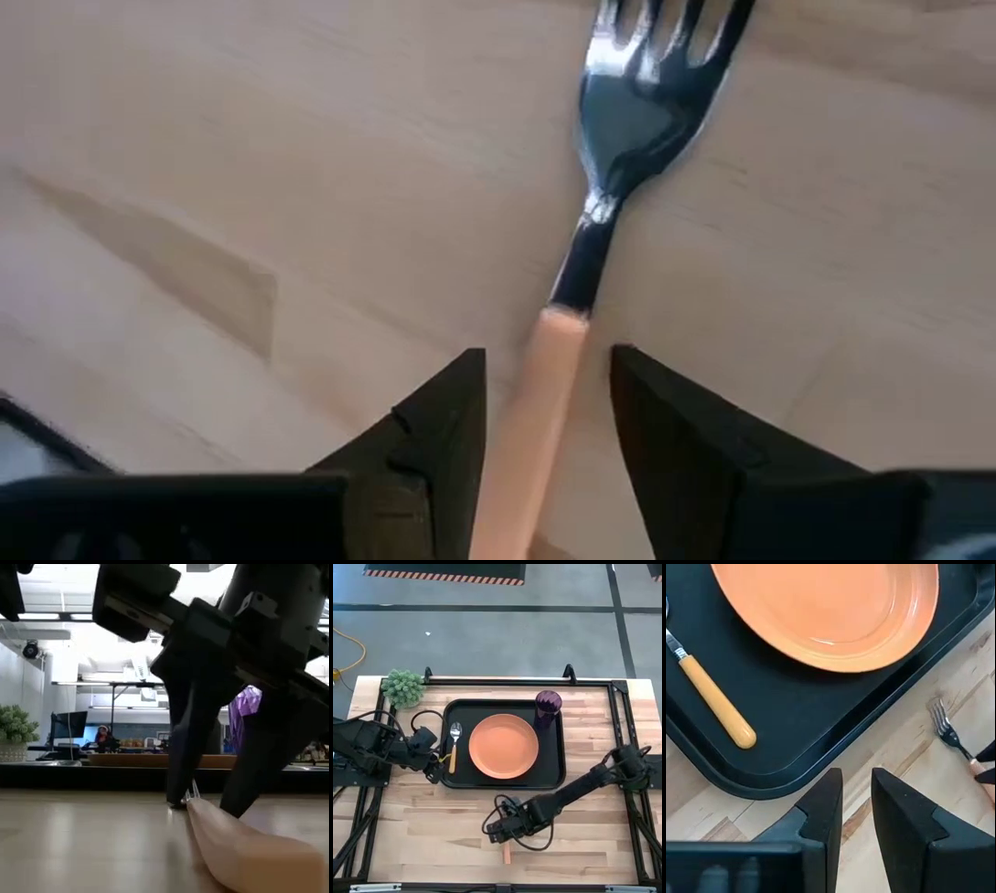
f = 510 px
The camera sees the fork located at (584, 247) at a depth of 0.104 m.
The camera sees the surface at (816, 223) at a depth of 0.088 m.
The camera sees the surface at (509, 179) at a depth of 0.106 m.
